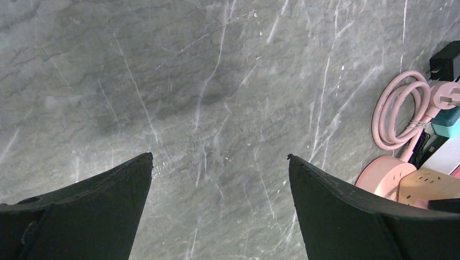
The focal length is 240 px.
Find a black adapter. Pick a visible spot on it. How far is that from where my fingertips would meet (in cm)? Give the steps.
Where the fingertips would meet: pixel (219, 158), depth: about 14.9 cm
Black adapter: pixel (445, 60), depth: about 30.4 cm
Ahead = object depth - fingertip depth = 30.4 - 14.9 = 15.5 cm
Right of the fingertips: about 28.9 cm
Down from the fingertips: about -11.0 cm
Distance = sqrt(ahead^2 + right^2 + down^2) = sqrt(15.5^2 + 28.9^2 + (-11.0)^2) = 34.6 cm
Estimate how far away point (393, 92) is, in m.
0.302
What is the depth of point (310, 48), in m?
0.235
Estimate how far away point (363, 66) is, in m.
0.272
